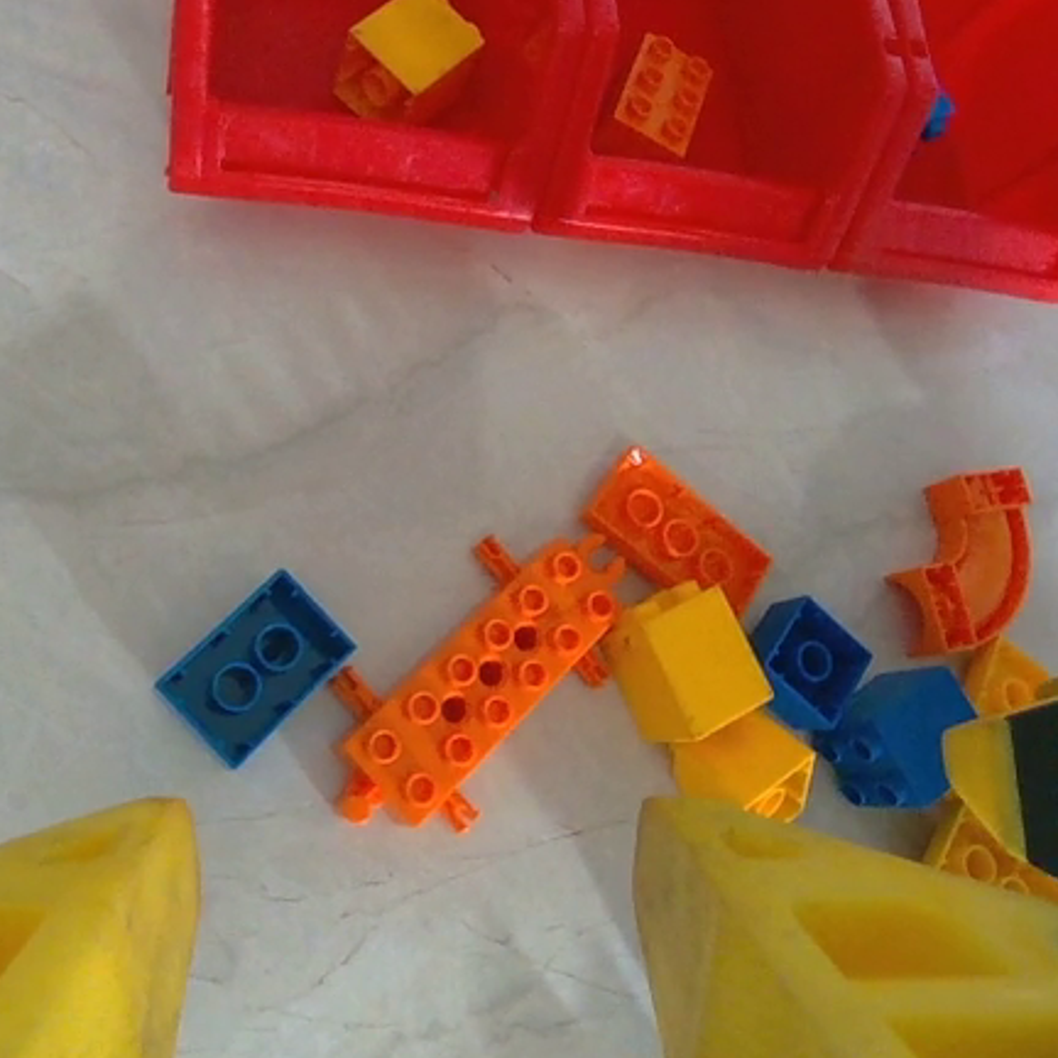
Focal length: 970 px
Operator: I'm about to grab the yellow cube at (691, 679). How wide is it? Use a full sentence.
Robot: To fit around the yellow cube at (691, 679), the fingers should spread 1.6 inches.
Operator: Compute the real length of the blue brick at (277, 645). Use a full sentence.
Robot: The real-world length of the blue brick at (277, 645) comes to approximately 1.9 inches.
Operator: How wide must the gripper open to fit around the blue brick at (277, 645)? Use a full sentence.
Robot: To grasp the blue brick at (277, 645), the gripper must open about 1.2 inches.
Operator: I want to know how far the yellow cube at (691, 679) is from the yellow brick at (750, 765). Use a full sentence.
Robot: The actual distance between the yellow cube at (691, 679) and the yellow brick at (750, 765) is close to 1.3 inches.
